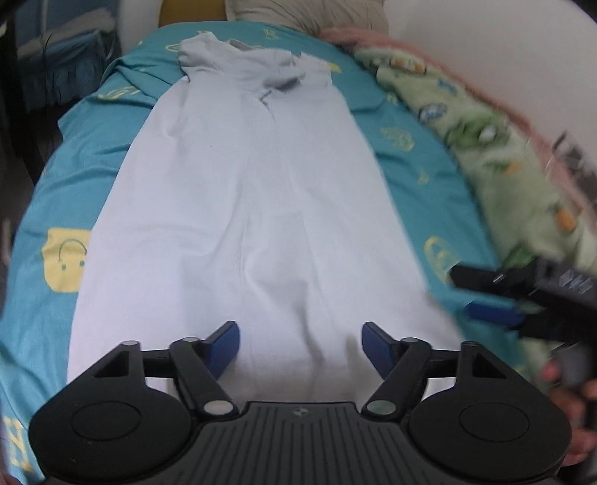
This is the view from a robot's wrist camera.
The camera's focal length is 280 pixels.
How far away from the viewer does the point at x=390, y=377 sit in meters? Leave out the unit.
0.075
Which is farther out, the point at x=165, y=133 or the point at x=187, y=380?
point at x=165, y=133
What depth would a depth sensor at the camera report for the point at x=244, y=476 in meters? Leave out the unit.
0.039
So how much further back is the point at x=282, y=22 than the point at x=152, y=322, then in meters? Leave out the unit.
0.533
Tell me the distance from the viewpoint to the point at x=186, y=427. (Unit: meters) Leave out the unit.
0.050
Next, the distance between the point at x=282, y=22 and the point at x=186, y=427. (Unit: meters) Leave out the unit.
1.090
